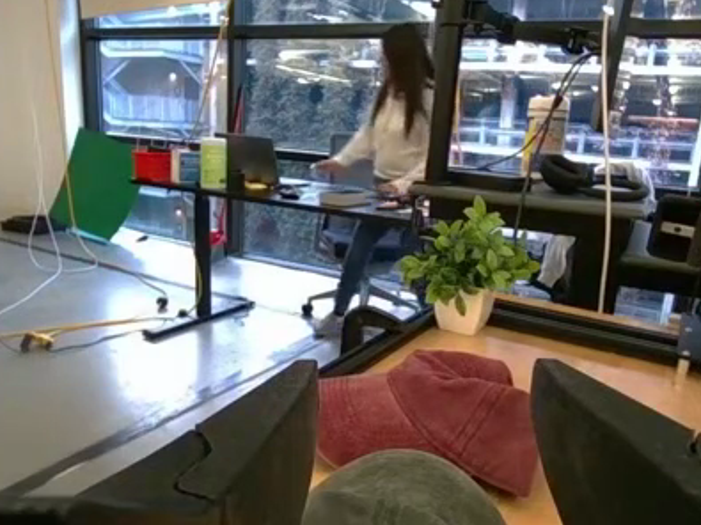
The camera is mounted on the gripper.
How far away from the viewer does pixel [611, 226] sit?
Roughly 1.039 m from the viewpoint.
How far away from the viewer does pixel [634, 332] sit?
Roughly 0.765 m from the viewpoint.
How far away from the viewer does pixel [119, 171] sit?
Roughly 4.271 m from the viewpoint.
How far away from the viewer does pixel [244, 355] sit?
Roughly 2.767 m from the viewpoint.
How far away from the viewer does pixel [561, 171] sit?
Roughly 1.210 m from the viewpoint.
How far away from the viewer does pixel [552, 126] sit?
Roughly 1.449 m from the viewpoint.
